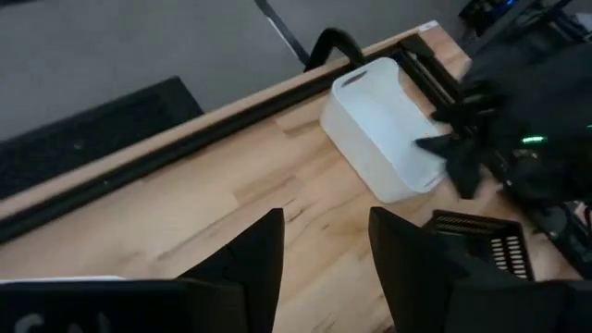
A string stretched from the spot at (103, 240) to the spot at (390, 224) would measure 35cm.
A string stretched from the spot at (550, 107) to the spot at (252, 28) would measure 162cm.
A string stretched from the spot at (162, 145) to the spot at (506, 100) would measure 38cm.
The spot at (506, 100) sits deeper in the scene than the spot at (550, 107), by 4cm.
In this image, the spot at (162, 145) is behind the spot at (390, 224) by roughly 29cm.
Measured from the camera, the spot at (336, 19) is 184cm away.
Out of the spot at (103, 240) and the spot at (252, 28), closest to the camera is the spot at (103, 240).
